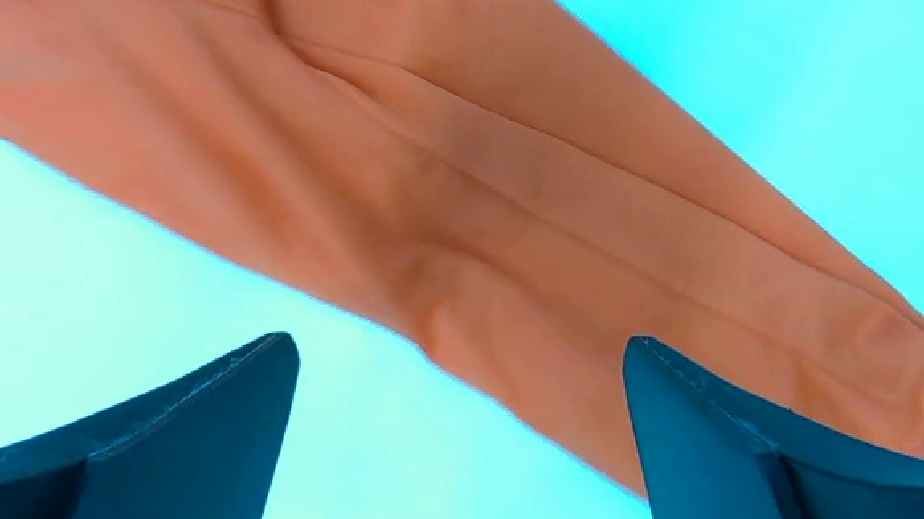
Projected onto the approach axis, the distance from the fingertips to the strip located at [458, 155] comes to 0.124 m.
